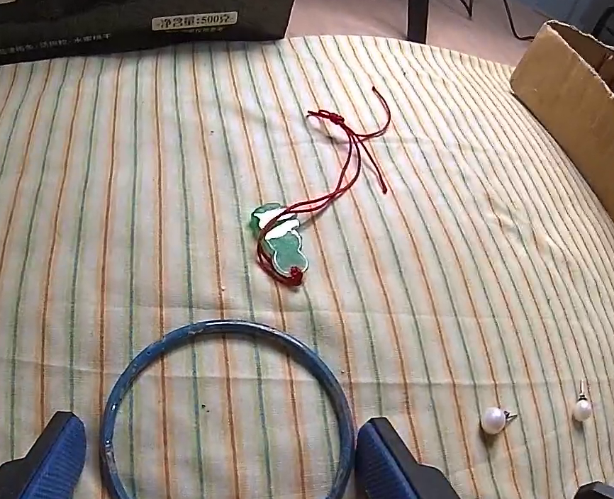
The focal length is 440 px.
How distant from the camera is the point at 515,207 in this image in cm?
20.1

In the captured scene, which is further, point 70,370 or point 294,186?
point 294,186

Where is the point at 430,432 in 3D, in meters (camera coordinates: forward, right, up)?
(0.124, 0.040, -0.055)

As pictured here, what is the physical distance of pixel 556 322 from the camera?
6.51 inches

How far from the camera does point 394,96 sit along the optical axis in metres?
0.226

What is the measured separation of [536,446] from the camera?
0.131 m

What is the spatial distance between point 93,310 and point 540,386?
6.33 inches

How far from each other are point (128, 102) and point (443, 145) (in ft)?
0.495

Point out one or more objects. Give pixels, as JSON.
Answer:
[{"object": "red cord", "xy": [325, 203]}, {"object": "blue bangle", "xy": [227, 441]}]

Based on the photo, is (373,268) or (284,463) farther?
(373,268)

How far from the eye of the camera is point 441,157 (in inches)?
8.06

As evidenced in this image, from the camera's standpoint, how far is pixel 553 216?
20.9cm

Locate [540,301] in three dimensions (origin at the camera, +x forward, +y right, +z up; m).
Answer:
(0.169, 0.102, -0.018)

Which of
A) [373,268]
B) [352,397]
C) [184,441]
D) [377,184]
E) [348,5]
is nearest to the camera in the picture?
[184,441]

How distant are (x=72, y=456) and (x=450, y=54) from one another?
0.322m

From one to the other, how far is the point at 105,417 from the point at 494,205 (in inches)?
7.24

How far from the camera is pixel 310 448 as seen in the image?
113 mm

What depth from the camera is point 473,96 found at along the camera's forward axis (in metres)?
0.256
